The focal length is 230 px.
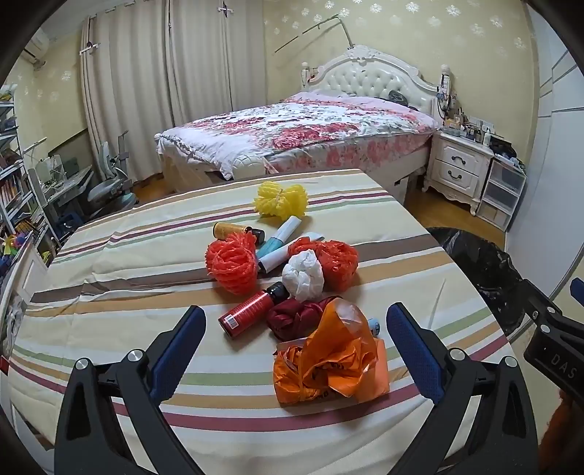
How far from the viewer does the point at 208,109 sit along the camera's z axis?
2.307 m

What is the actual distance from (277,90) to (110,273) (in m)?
3.446

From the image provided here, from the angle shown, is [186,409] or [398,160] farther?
[398,160]

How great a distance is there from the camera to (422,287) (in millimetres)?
213

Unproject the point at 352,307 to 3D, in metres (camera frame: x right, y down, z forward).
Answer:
(0.035, 0.038, 0.130)

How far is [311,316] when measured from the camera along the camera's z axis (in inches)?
6.95

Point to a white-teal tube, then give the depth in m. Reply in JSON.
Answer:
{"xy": [278, 238], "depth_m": 0.275}

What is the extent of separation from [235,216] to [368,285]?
228mm

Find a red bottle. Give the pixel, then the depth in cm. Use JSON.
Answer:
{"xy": [252, 311], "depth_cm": 18.7}

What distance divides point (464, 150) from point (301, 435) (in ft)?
6.143

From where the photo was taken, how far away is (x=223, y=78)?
85.67 inches

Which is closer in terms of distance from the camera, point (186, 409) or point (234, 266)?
point (186, 409)

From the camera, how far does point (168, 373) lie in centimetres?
6.3

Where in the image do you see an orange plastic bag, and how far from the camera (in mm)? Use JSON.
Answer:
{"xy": [329, 365], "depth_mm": 128}

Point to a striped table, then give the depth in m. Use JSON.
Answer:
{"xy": [120, 292], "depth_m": 0.227}

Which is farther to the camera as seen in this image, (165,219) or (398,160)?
(398,160)

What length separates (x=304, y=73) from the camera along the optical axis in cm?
231.0

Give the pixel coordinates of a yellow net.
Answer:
(281, 199)

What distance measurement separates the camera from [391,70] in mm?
1541

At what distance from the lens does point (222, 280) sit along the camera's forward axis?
0.200 metres

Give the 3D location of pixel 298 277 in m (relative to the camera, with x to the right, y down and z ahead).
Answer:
(0.003, 0.027, 0.193)

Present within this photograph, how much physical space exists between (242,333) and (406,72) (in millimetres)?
2401

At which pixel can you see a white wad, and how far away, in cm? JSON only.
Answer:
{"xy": [303, 276], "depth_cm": 19.1}
